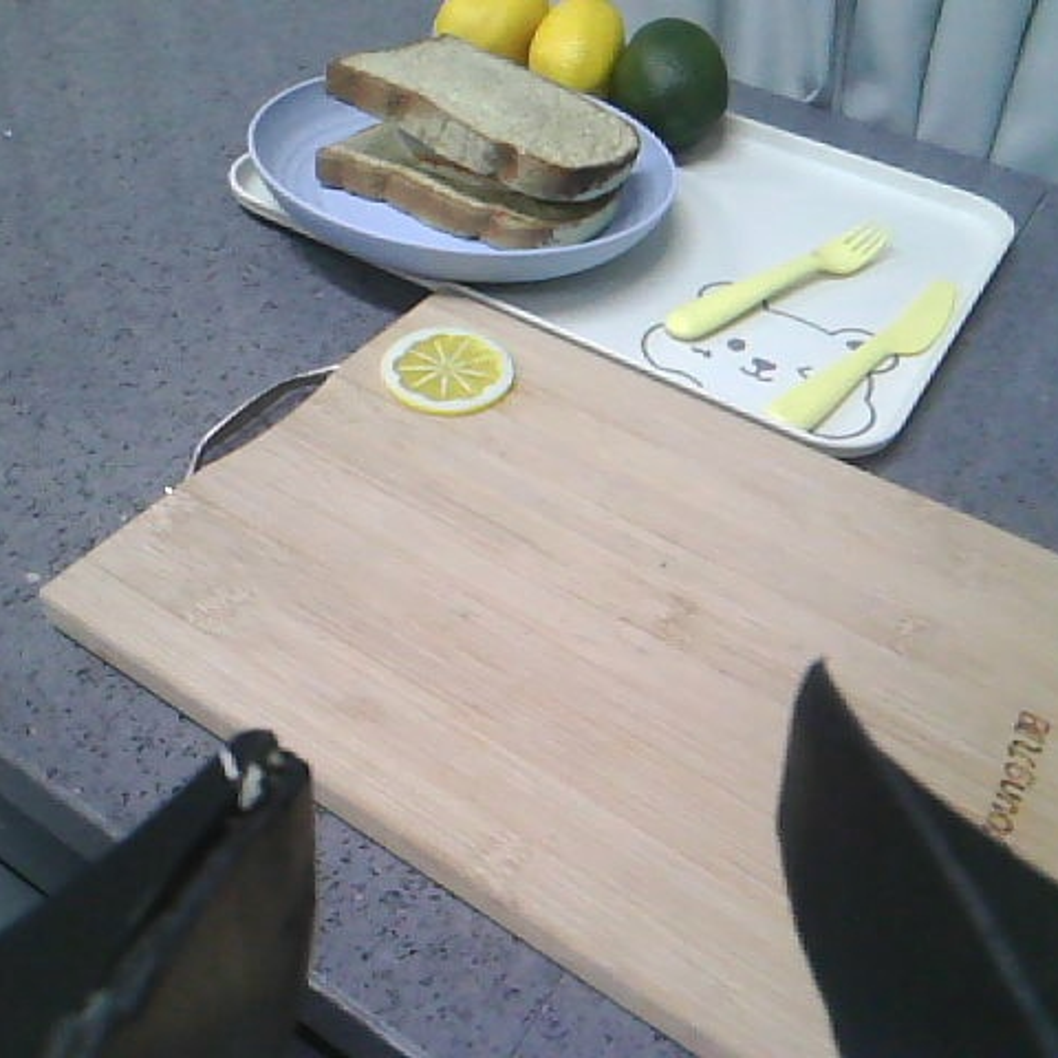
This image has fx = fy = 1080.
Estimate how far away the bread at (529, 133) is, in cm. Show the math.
Actual span ≈ 15.0 cm
Endpoints: (354, 53), (624, 177)
Span in pixels = √((624 − 354)² + (177 − 53)²) = 297 px
Distance = focal length × actual span / span in pixels = 1080 × 15.0 / 297 = 54.5 cm
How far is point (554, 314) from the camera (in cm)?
53.9
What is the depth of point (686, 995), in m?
0.293
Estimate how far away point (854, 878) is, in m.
0.093
